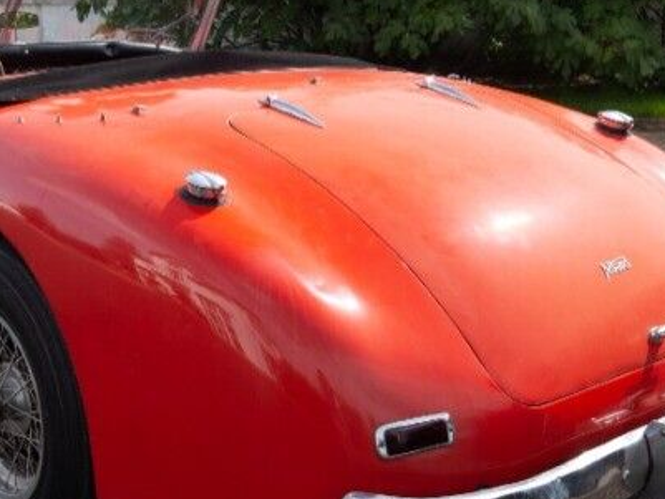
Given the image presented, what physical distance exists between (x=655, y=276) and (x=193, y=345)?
1067 millimetres

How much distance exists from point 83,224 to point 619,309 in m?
1.15

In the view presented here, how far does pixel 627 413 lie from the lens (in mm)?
2574

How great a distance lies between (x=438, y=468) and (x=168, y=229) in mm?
715

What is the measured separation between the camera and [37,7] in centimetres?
431

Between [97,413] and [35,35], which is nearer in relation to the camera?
[97,413]

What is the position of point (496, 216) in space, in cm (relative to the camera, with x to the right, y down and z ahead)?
(36, -7, 274)

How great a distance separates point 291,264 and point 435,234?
367mm

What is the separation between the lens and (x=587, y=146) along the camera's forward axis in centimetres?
326

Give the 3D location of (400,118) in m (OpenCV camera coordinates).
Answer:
(0.17, -0.34, 3.17)

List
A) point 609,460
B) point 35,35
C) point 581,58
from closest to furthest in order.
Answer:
point 609,460 → point 35,35 → point 581,58

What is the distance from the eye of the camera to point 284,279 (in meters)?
2.38

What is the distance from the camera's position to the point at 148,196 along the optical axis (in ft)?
8.46

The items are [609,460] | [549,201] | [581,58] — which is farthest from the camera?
[581,58]

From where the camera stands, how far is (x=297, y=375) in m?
2.29

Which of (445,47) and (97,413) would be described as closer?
(97,413)

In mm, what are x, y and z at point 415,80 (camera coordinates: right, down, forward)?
(243, -501, 3644)

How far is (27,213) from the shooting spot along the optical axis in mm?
2721

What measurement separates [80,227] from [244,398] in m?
0.57

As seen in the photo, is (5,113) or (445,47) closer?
(5,113)

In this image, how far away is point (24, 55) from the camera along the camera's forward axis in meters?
4.09

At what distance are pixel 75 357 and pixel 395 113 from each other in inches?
43.6

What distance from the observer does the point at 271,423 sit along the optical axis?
232 cm
